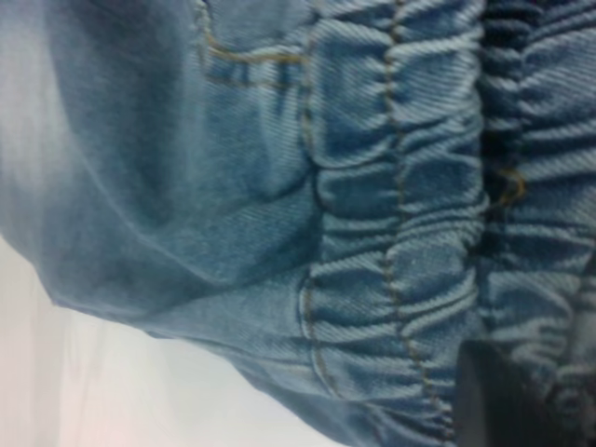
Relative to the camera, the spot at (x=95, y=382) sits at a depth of 16 inches.
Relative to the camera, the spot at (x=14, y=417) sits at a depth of 20 inches.
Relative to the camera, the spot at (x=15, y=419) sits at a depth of 20 inches.
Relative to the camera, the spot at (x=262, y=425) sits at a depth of 11 inches.
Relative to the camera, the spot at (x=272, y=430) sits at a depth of 10 inches.
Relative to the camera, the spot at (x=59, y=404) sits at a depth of 17 inches.
